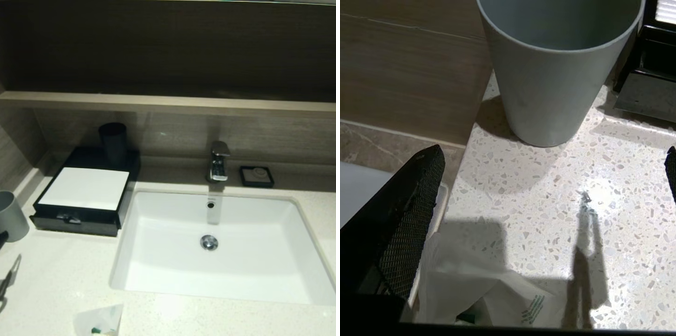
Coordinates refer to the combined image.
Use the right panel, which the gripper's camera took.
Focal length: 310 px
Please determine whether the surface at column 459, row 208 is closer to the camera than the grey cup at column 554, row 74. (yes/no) no
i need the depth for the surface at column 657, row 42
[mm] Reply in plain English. Looking through the camera, the surface at column 657, row 42 is about 185 mm away.
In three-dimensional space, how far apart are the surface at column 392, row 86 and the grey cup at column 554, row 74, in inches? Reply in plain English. The direct distance between the surface at column 392, row 86 and the grey cup at column 554, row 74 works out to 12.4 in.
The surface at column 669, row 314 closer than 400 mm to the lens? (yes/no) yes
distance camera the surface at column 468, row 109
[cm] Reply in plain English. The range from the camera to the surface at column 468, row 109 is 39.9 cm.
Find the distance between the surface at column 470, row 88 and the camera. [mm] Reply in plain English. Relative to the camera, the surface at column 470, row 88 sits at a depth of 352 mm.
